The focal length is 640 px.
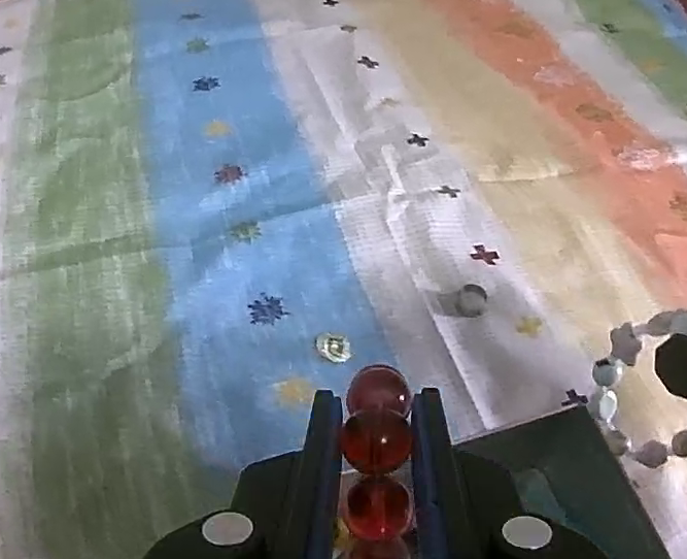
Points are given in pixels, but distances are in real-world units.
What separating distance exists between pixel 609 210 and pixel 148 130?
0.35 metres

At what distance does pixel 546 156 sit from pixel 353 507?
408 mm

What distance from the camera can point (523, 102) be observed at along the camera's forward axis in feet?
1.68

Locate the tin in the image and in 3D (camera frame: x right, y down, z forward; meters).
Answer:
(555, 455), at (0.099, 0.084, 0.279)

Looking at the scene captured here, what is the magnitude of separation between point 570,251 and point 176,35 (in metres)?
0.39

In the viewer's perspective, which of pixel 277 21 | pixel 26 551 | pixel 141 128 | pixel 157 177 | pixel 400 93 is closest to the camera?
pixel 26 551

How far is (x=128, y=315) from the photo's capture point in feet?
1.16

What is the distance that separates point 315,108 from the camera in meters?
0.48

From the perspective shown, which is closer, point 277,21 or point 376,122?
point 376,122

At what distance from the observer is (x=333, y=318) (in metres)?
0.36

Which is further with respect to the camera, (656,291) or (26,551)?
(656,291)

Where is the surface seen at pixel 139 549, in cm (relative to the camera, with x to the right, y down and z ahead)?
(-9.4, 12.4, 26.2)

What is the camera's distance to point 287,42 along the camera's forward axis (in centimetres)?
54.2

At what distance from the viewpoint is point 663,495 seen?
0.937ft

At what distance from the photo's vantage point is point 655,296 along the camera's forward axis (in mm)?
383

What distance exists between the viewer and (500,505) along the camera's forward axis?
0.08 meters

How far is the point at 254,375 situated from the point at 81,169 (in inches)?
8.31

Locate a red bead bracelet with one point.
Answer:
(377, 441)

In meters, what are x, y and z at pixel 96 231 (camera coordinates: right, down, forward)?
(-0.161, -0.030, 0.390)
